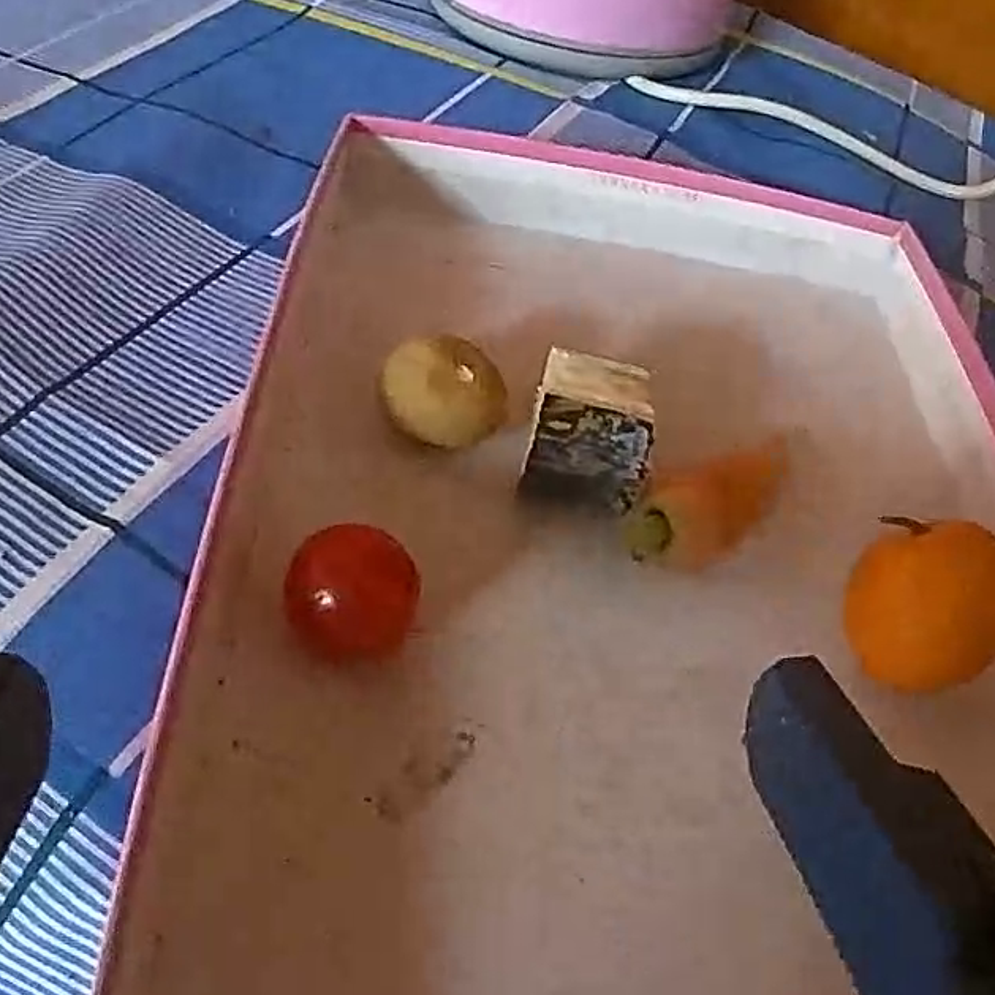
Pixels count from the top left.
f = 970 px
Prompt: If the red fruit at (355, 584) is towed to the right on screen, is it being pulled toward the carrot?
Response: yes

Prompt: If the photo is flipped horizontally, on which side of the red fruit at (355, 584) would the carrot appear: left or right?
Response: left

